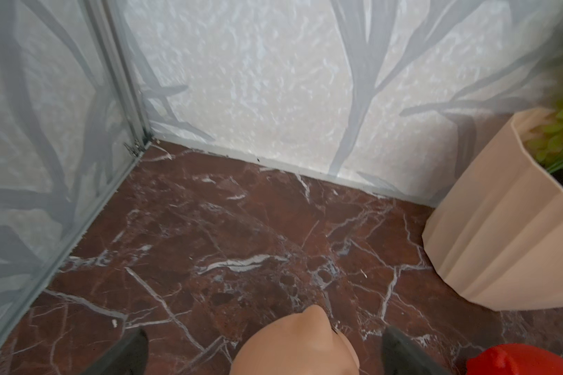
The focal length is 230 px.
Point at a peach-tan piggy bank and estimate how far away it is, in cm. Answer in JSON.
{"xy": [295, 368], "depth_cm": 17.6}
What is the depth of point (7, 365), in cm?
23.4
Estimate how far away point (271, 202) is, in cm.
39.1
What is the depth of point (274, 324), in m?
0.211
